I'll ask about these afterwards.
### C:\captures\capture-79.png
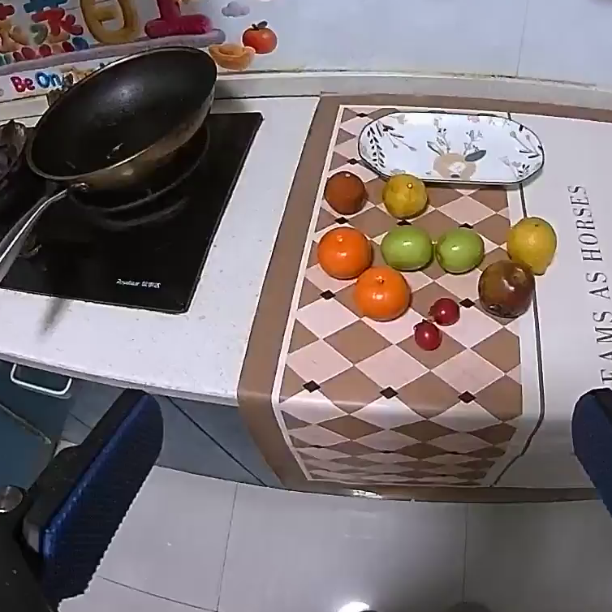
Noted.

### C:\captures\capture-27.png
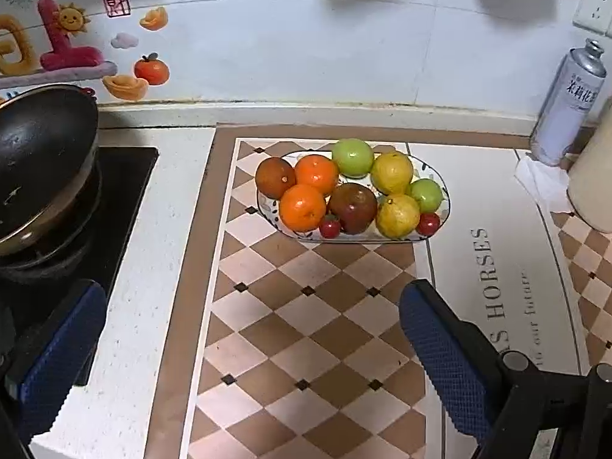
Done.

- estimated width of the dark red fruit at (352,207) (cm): 6
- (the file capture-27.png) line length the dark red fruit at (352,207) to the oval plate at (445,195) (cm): 16
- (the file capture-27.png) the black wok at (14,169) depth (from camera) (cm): 53
